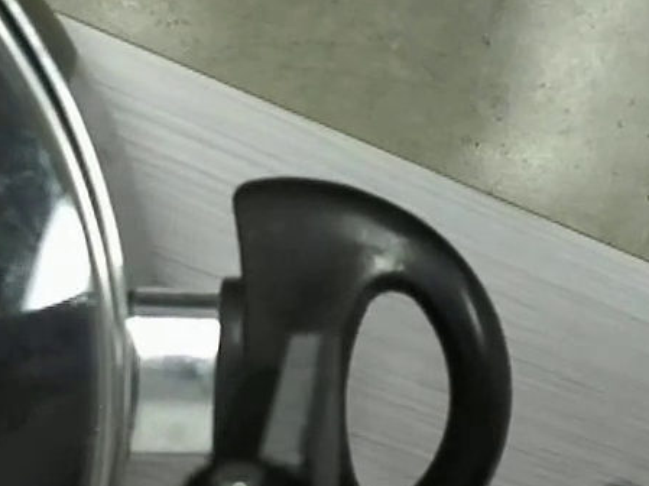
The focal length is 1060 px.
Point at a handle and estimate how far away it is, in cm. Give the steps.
Pixel: (337, 248)
Edge pixels: (227, 337), (509, 375)
Span in pixels = sqrt((509 - 227)^2 + (375 - 337)^2) = 285 px
Real span ≈ 5.7 cm
Depth = focal length * real span / span in pixels = 1060 * 5.7 / 285 = 21.2 cm
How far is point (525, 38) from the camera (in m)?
1.284
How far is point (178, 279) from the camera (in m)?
0.301
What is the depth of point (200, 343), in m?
0.214
